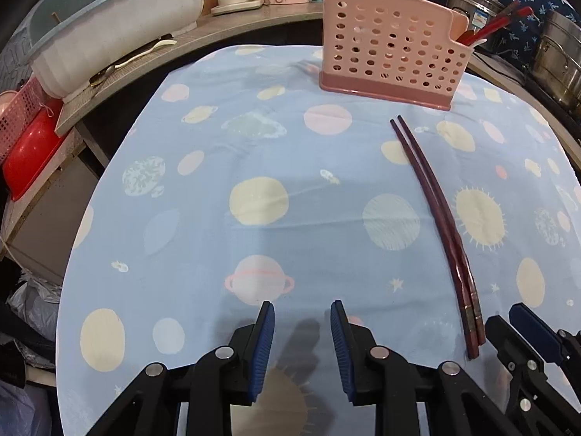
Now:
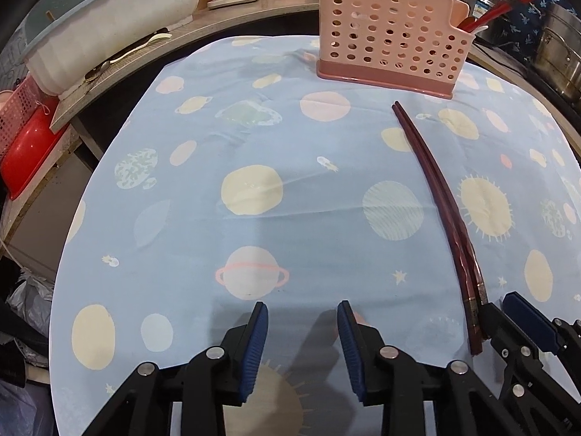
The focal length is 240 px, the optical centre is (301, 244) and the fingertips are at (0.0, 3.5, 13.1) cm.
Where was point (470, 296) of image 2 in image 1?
[466, 304]
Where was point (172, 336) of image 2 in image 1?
[183, 339]
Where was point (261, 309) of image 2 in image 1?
[268, 308]
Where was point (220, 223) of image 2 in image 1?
[227, 232]
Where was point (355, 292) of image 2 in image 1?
[355, 298]
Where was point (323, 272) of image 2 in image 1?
[325, 280]
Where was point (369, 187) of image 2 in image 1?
[369, 199]
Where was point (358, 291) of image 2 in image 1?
[357, 297]
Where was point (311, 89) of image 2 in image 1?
[314, 101]
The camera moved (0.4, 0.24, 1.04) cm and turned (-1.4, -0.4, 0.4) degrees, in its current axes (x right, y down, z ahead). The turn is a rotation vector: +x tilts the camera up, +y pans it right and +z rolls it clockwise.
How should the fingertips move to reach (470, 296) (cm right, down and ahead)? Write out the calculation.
In image 1: (466, 304)
Lens distortion: too large to triangulate
Depth ≈ 13.1 cm
Right of the camera ≈ 11.5 cm
Down from the camera ≈ 3.5 cm
From the fingertips = (right, down, depth) - fingertips = (11.5, 3.5, 13.1) - (0.0, 3.5, 13.1) = (11.5, 0.0, 0.0) cm
If I closed now, would that point be between the fingertips? no
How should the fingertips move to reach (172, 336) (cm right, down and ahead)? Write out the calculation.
In image 1: (183, 339)
Lens distortion: too large to triangulate
Depth ≈ 12.8 cm
Right of the camera ≈ -8.2 cm
Down from the camera ≈ 5.8 cm
From the fingertips = (right, down, depth) - fingertips = (-8.2, 5.8, 12.8) - (0.0, 3.5, 13.1) = (-8.2, 2.3, -0.3) cm
If I closed now, would that point be between the fingertips? no
